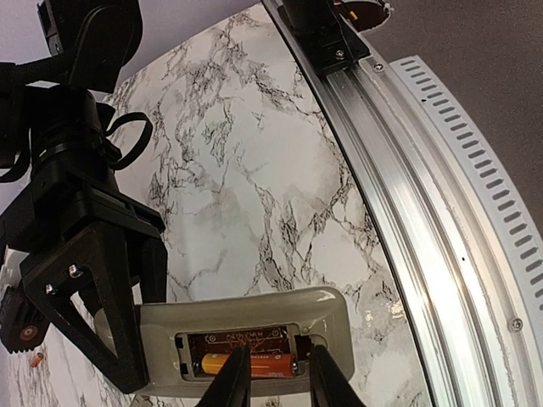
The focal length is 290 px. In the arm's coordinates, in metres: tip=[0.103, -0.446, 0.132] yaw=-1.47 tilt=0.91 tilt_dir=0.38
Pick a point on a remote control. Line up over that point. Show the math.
Remote control: pixel (327, 315)
Going straight down, the gripper lands at: (293, 355)
Gap right in the image ≈ 0.014 m
Gap up in the image ≈ 0.017 m
Image right, in the arm's axes = (cos(yaw), sin(yaw)) = (cos(-1.47), sin(-1.47)) = (0.101, -0.995)
Image up, in the arm's axes = (-sin(yaw), cos(yaw)) = (0.995, 0.101)
Move = gap right · image right + gap up · image up = 0.014 · (0.101, -0.995) + 0.017 · (0.995, 0.101) = (0.018, -0.012) m
Goal = tip + move = (0.103, -0.446) + (0.018, -0.012) = (0.121, -0.458) m
Length of the move = √(0.018² + (-0.012)²) = 0.022 m
Lined up already (within 0.02 m)? 0.022 ≥ 0.02, so no
